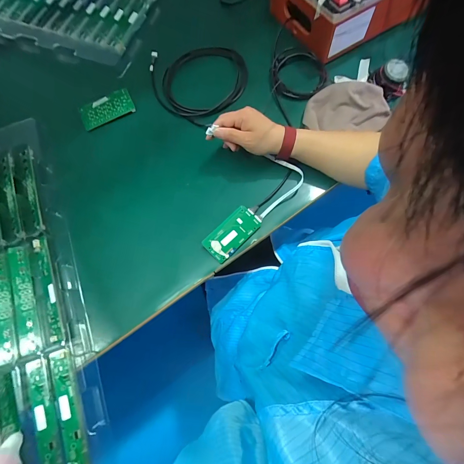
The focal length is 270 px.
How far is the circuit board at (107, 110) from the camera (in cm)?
54.2
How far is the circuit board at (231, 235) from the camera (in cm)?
44.8
